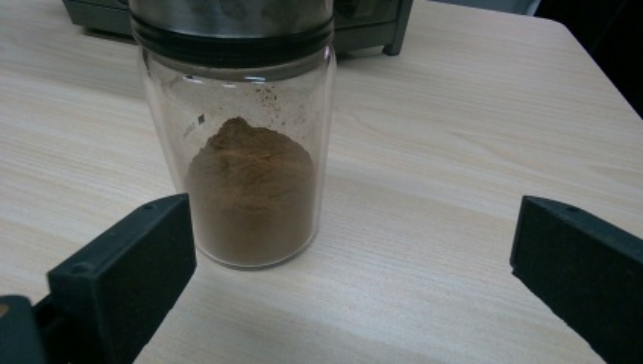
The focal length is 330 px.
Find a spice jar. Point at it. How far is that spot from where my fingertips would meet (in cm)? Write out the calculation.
Where the fingertips would meet: at (347, 201), depth: about 11.2 cm
Spice jar: at (237, 59), depth: about 10.9 cm
Ahead = object depth - fingertip depth = 10.9 - 11.2 = -0.3 cm
Right of the fingertips: about -3.6 cm
Down from the fingertips: about -4.7 cm
Total distance = sqrt(ahead^2 + right^2 + down^2) = sqrt((-0.3)^2 + (-3.6)^2 + (-4.7)^2) = 5.9 cm
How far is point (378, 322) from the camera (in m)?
0.17
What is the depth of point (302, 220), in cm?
17.2
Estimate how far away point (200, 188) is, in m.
0.15
